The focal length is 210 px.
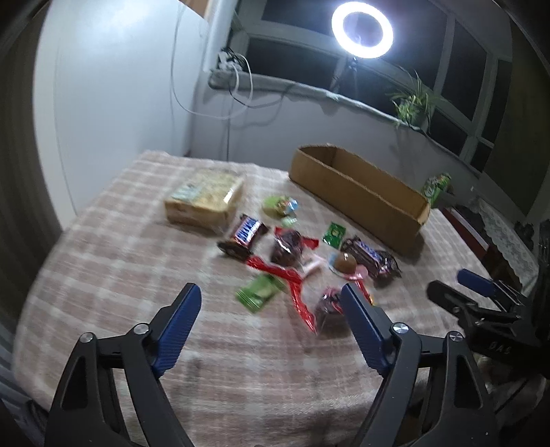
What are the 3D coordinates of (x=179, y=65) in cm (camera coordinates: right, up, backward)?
(-25.8, 43.3, -41.5)

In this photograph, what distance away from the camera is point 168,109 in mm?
457

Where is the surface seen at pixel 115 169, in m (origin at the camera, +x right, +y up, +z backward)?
(-0.291, 0.101, -0.297)

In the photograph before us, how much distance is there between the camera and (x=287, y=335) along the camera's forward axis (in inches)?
6.35

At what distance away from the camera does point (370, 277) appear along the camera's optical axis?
0.235 m

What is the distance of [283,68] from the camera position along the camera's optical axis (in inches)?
46.47

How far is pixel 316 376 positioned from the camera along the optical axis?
0.134m

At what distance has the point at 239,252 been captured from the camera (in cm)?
21.4

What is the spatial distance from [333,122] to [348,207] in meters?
0.539

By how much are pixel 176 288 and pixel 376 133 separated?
0.866m

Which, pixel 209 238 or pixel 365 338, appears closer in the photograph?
pixel 365 338

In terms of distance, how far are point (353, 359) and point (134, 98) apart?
20.29 inches

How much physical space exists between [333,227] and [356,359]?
0.620 ft

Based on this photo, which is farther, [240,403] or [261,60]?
[261,60]

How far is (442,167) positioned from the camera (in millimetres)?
810

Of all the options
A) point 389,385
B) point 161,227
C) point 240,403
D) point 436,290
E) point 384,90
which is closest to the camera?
point 389,385

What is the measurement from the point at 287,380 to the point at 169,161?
1.288 feet

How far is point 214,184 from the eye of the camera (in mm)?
263

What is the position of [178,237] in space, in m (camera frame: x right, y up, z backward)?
(-0.109, -0.016, -0.222)

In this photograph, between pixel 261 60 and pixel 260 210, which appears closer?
pixel 260 210

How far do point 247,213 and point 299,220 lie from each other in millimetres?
75

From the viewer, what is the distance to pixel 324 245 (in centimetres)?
27.2

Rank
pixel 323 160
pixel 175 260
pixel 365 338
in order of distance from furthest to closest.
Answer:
1. pixel 323 160
2. pixel 175 260
3. pixel 365 338
